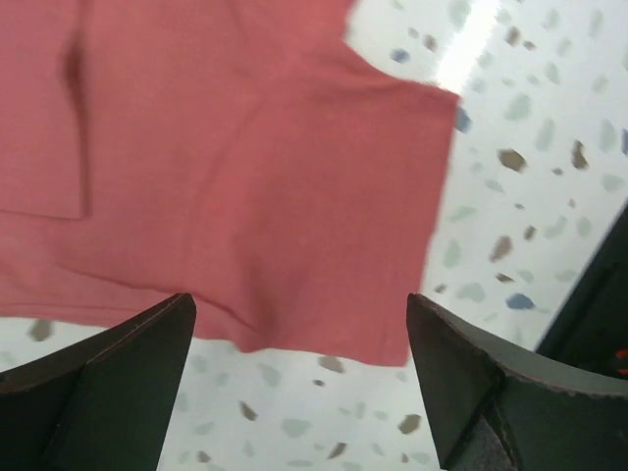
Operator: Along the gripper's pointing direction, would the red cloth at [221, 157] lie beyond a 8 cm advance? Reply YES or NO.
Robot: YES
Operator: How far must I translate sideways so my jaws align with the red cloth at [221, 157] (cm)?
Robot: 5.5 cm left
